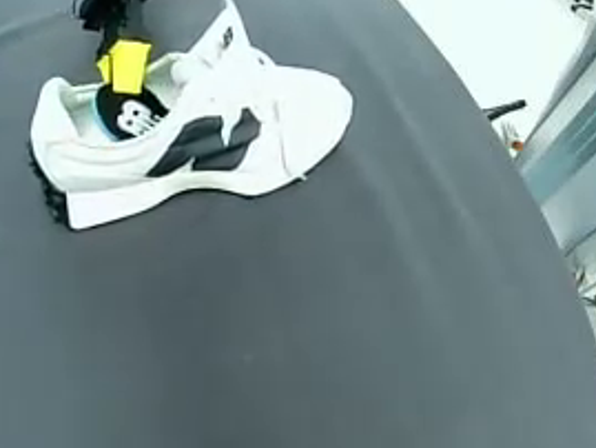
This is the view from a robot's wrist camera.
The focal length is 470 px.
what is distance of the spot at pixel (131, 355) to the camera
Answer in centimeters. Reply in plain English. The spot at pixel (131, 355) is at a depth of 31.4 centimetres.
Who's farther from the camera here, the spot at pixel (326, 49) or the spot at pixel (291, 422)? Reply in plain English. In this photo, of the spot at pixel (326, 49) and the spot at pixel (291, 422), the more distant one is the spot at pixel (326, 49).
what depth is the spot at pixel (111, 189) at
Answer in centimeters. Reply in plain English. Looking through the camera, the spot at pixel (111, 189) is about 34.1 centimetres away.
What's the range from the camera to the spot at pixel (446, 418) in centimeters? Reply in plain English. Relative to the camera, the spot at pixel (446, 418) sits at a depth of 35.1 centimetres.
